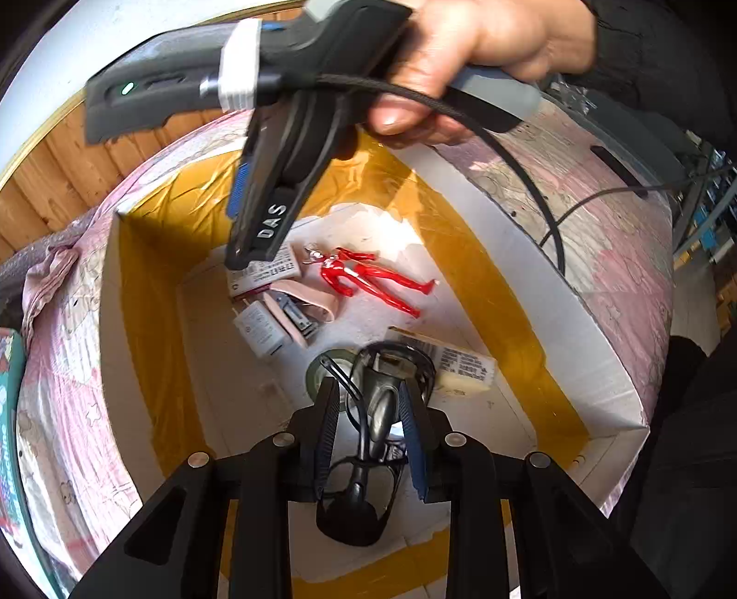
**What's the 3D distance the spot at pixel (273, 154) to the box at (530, 258) in millimeters? Roughly is fine. Number only.**
130

**Which of the spot at pixel (411, 536) and the spot at pixel (361, 251) is at the greater distance from the camera?**
spot at pixel (361, 251)

**How far does the camera sit from the spot at pixel (463, 150) in millimeters? Roughly is fine. Number only.**
372

